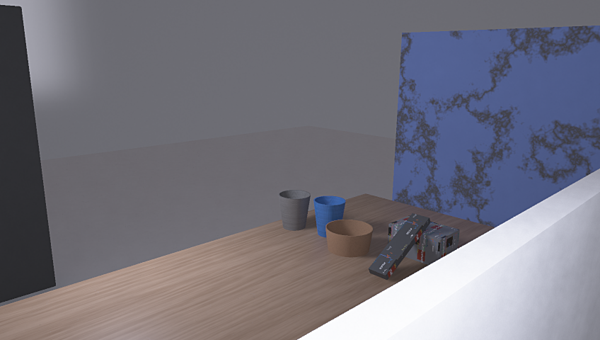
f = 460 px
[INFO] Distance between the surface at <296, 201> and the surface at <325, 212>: 80 mm
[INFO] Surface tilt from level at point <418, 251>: 90°
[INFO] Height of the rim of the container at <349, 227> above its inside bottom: 46 mm
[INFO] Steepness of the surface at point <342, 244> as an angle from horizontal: 83°
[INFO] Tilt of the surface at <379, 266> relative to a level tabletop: 28°
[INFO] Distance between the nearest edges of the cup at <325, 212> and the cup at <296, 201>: 17 mm
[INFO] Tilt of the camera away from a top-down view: 76°
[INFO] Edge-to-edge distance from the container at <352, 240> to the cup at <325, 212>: 13 mm
